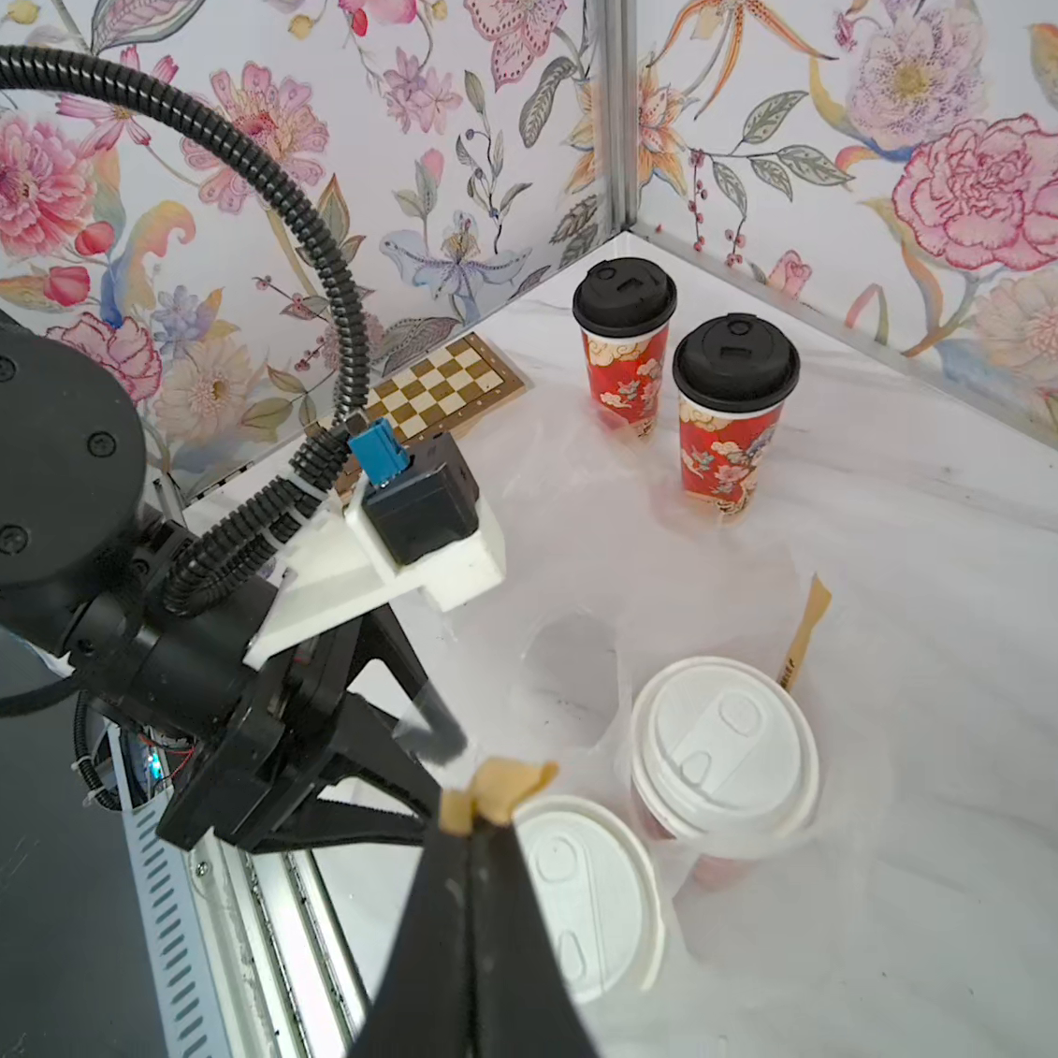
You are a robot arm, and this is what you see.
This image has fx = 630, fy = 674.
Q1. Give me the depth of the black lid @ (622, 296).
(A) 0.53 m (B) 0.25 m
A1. (A)

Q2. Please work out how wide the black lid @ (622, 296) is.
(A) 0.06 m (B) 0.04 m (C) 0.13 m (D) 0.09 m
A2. (D)

